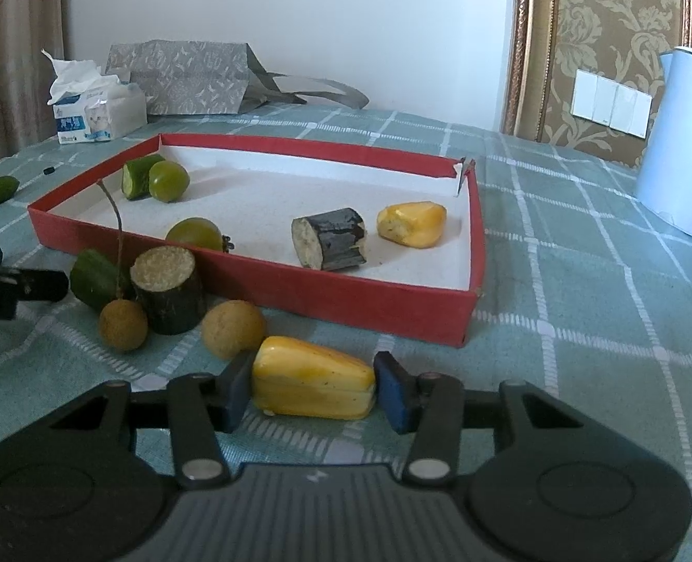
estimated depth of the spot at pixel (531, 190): 0.376 m
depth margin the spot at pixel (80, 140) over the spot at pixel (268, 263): 0.284 m
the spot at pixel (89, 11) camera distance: 0.752 m
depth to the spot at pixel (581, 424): 0.066 m
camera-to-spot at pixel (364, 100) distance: 0.624 m
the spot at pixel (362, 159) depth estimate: 0.336 m
